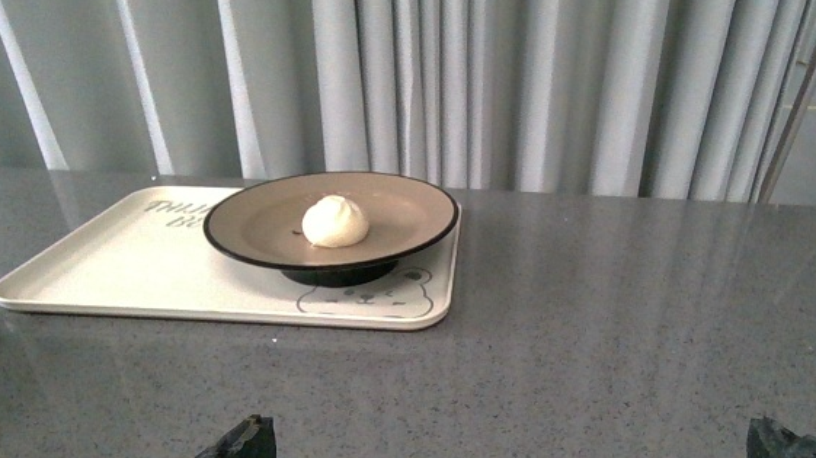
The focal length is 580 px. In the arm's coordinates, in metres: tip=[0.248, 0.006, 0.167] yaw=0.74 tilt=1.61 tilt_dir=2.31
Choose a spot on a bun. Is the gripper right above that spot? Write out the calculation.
Bun: pixel (335, 221)
Going straight down, the gripper lands: below the image
Offset right in the image ≈ -0.113 m
Offset up in the image ≈ 0.397 m
Image right, in the arm's axes = (cos(yaw), sin(yaw)) = (cos(0.74), sin(0.74)) = (0.738, 0.674)
Image up, in the arm's axes = (-sin(yaw), cos(yaw)) = (-0.674, 0.738)
Move = offset right × image right + offset up × image up = -0.113 × (0.738, 0.674) + 0.397 × (-0.674, 0.738) = (-0.351, 0.217) m
New position = tip + move = (0.248, 0.006) + (-0.351, 0.217) = (-0.103, 0.223) m
Length of the move = √((-0.351)² + 0.217²) = 0.413 m
Lined up (within 0.02 m)? 0.413 ≥ 0.02, so no
